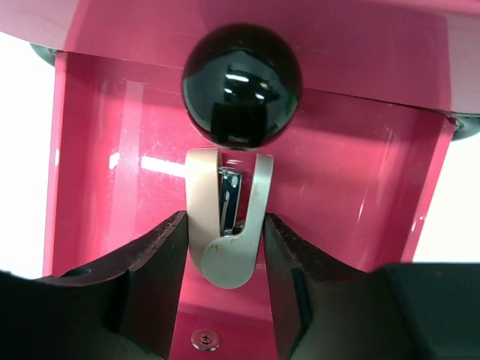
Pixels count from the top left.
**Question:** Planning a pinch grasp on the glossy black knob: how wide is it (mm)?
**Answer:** 29

